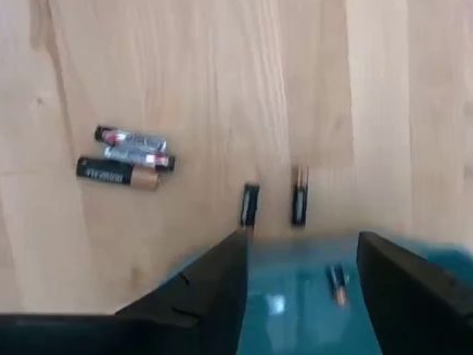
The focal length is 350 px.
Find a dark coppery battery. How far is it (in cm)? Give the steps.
Location: (105, 170)
Edges: (76, 165), (158, 180)
Size in the image = sqrt((158 - 76)^2 + (180 - 165)^2) = 83 px
Real size ≈ 4.9 cm
Depth = focal length * real size / size in the image = 350 * 4.9 / 83 = 20.7 cm
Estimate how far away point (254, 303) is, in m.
0.26
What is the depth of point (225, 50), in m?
0.23
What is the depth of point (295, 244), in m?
0.26
